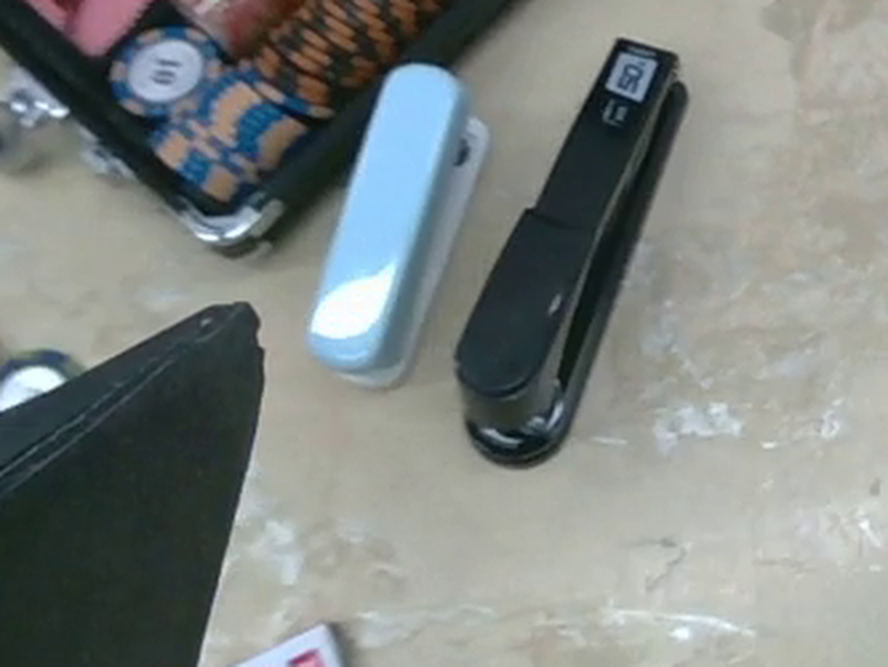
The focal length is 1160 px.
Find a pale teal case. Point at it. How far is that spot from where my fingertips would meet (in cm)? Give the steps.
Where the fingertips would meet: at (588, 395), depth ≈ 14.8 cm
Pale teal case: at (398, 217), depth ≈ 37.6 cm
Forward = object depth - fingertip depth = 37.6 - 14.8 = 22.8 cm
Right of the fingertips ≈ -6.4 cm
Down from the fingertips ≈ -1.7 cm
Distance = sqrt(forward^2 + right^2 + down^2) = sqrt(22.8^2 + (-6.4)^2 + (-1.7)^2) = 23.7 cm
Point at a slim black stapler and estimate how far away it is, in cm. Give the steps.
Location: (572, 249)
Opposite edges: (489, 457), (637, 42)
Size in pixels = sqrt((637 - 489)^2 + (457 - 42)^2) = 441 px
Actual size ≈ 15.0 cm
Distance from the camera = focal length * actual size / size in pixels = 1160 * 15.0 / 441 = 39.5 cm
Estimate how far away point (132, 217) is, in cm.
43.3
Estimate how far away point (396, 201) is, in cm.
37.7
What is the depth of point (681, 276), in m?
0.411
